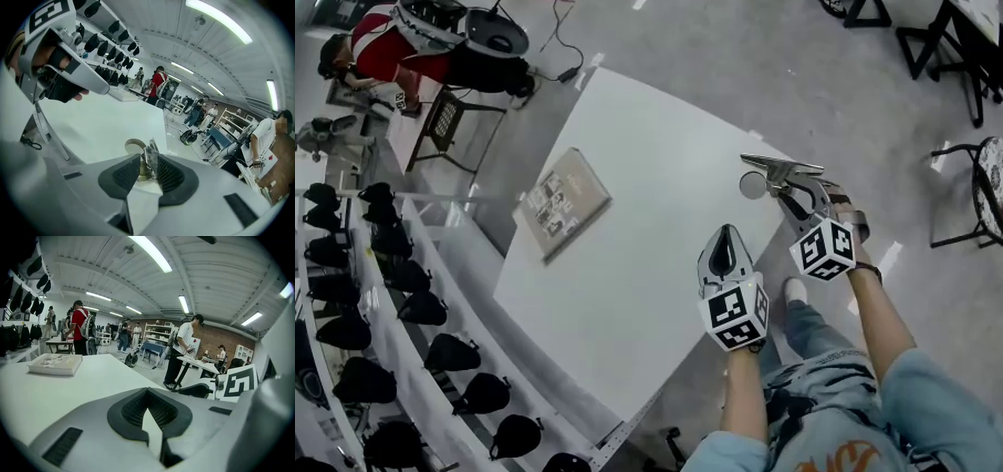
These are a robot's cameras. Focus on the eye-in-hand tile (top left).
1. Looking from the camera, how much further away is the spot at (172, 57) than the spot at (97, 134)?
About 2.68 m.
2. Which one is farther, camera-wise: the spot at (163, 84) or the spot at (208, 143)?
The spot at (208, 143).
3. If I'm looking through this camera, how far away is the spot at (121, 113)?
About 0.30 m.
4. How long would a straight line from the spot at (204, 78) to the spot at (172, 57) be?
About 2.28 m.
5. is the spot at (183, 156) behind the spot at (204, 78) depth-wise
No.
